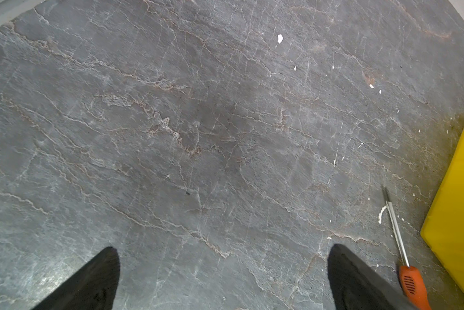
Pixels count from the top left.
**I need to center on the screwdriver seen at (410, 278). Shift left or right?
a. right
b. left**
a. right

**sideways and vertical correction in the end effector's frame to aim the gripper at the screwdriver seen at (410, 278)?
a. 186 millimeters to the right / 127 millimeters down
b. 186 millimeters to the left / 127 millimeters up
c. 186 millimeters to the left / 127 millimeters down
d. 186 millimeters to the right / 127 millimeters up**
a. 186 millimeters to the right / 127 millimeters down

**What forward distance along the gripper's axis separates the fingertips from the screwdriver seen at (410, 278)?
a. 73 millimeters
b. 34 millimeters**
a. 73 millimeters

